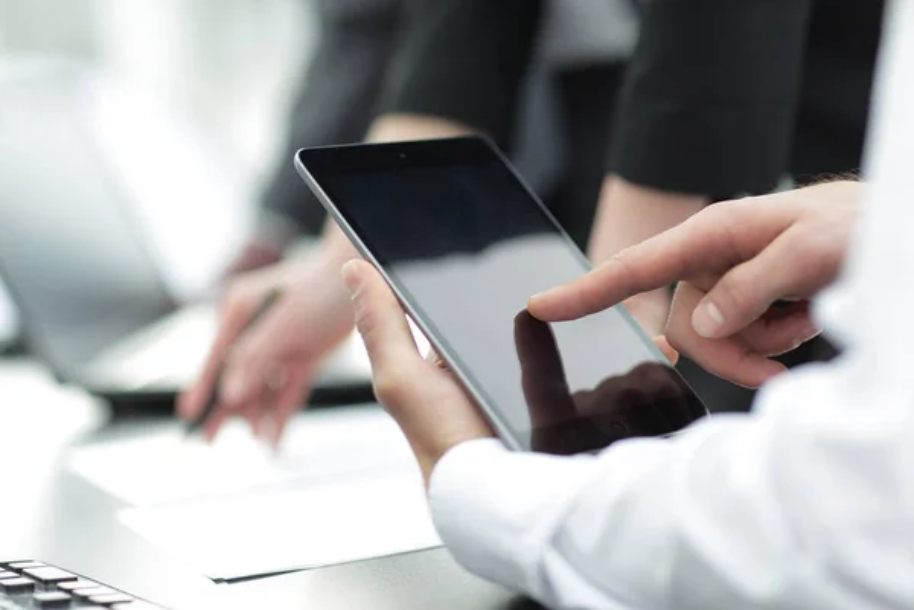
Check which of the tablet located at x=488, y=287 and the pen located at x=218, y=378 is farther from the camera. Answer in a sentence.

Of the pair the tablet located at x=488, y=287 and the pen located at x=218, y=378, the one farther out is the pen.

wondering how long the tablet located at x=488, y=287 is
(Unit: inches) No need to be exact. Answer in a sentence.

Lengthwise, the tablet located at x=488, y=287 comes in at around 8 inches.

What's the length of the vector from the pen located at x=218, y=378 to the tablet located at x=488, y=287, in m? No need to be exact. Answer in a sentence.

In the real scene, the pen located at x=218, y=378 and the tablet located at x=488, y=287 are separated by 0.39 meters, point to point.

